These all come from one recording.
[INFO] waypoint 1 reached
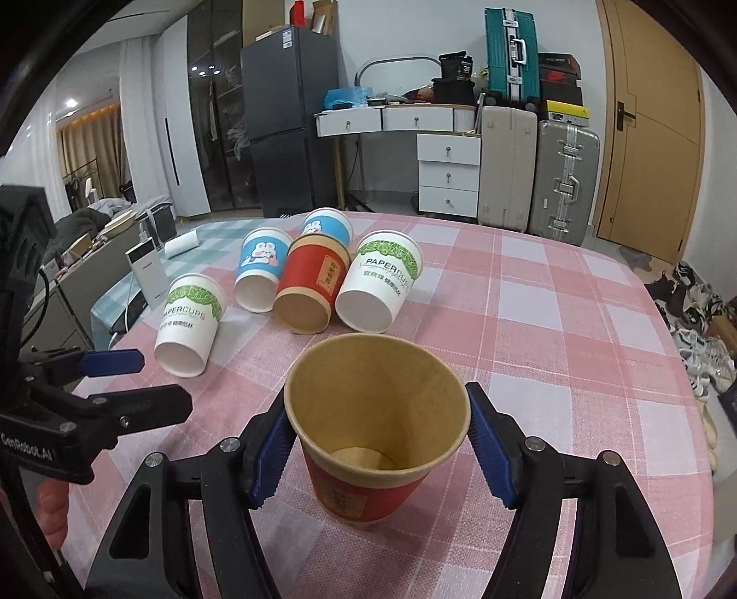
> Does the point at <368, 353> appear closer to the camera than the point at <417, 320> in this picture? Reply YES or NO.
YES
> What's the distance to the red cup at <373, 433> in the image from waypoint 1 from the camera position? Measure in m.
Depth: 0.155 m.
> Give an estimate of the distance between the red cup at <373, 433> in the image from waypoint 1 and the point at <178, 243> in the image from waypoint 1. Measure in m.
About 0.924 m.
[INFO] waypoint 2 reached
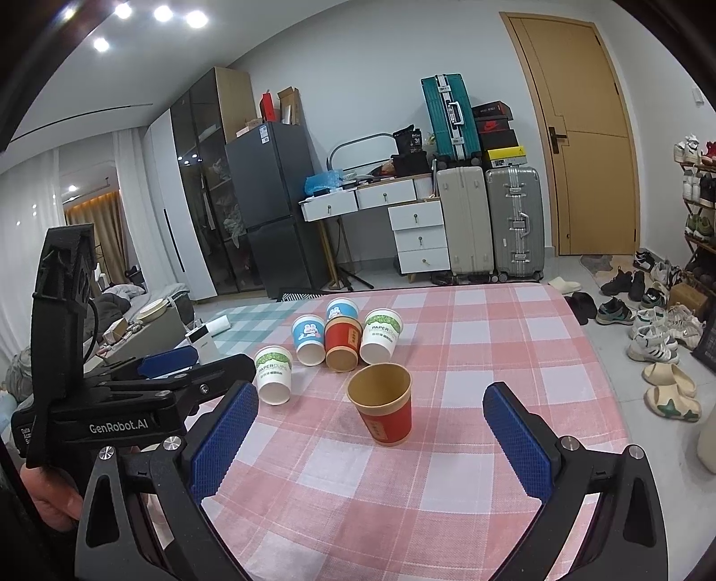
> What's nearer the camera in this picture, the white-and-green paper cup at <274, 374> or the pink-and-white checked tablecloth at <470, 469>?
the pink-and-white checked tablecloth
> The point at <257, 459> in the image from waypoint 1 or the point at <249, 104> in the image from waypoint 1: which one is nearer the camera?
The point at <257, 459> in the image from waypoint 1 is in front.
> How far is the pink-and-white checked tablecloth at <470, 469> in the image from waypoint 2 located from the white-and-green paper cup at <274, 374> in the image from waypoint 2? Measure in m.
It comes to 0.319 m.
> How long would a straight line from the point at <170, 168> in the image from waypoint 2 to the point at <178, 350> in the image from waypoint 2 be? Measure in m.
3.268 m
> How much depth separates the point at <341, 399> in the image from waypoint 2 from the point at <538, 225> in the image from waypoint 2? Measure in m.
1.045 m farther.
